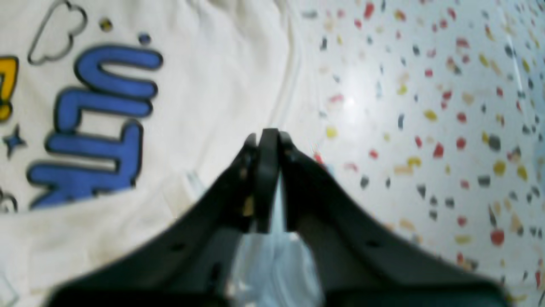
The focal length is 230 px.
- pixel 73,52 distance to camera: 21 centimeters
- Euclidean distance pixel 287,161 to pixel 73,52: 23 centimeters
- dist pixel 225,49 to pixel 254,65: 3 centimeters
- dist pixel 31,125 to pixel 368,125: 28 centimeters
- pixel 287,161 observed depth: 9 centimeters
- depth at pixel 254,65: 22 centimeters
